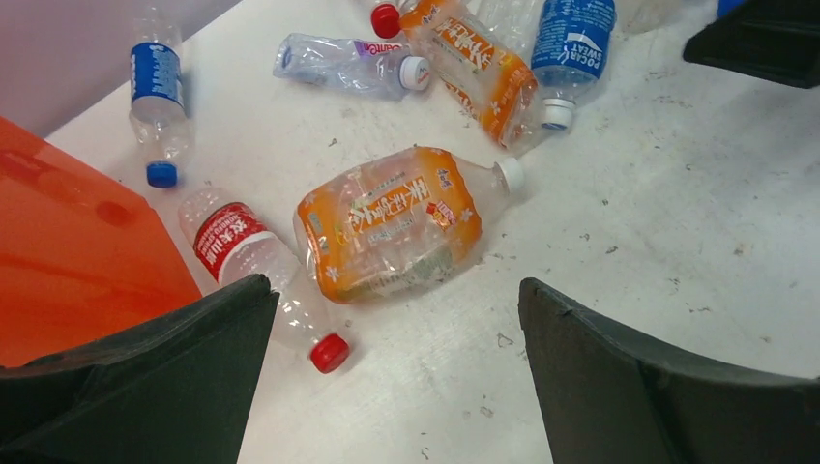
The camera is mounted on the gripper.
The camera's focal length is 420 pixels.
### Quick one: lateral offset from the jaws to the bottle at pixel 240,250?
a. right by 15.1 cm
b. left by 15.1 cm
b.

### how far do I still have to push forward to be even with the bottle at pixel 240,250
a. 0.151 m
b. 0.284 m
a.

